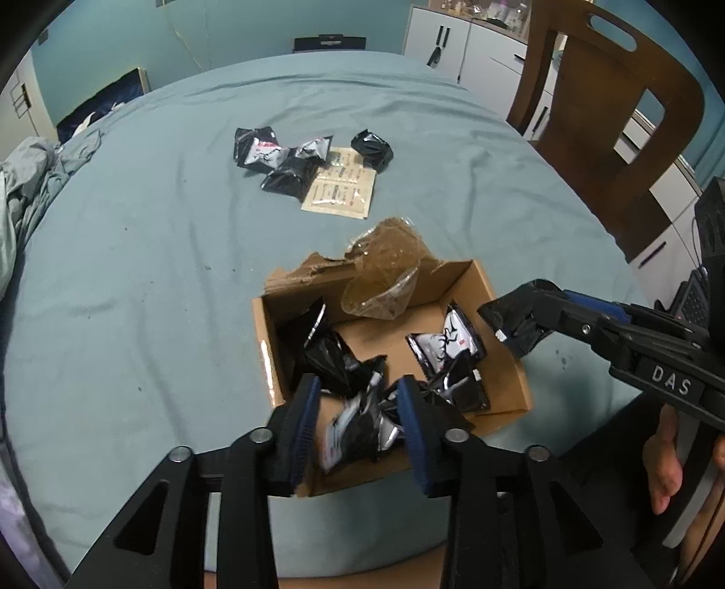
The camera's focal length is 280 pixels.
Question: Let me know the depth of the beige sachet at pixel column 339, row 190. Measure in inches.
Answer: Its depth is about 12.3 in.

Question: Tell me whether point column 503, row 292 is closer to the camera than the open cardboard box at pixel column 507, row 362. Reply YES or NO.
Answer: NO

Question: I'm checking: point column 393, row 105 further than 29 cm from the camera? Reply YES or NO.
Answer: YES

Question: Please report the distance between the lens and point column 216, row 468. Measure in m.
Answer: That's 0.065 m.

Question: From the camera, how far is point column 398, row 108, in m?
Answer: Its depth is about 0.441 m.

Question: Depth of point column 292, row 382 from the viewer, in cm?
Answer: It's 19.3 cm away.

